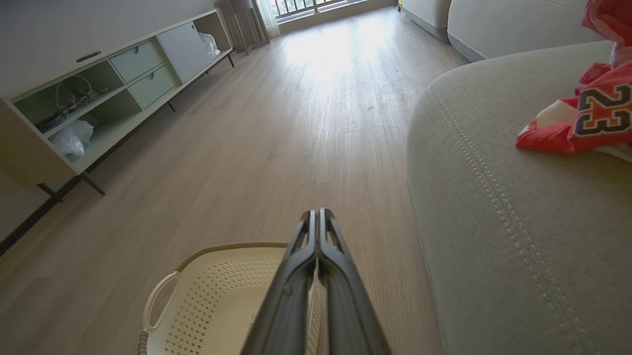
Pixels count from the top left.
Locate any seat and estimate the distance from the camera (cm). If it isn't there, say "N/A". <493, 207>, 22.4 cm
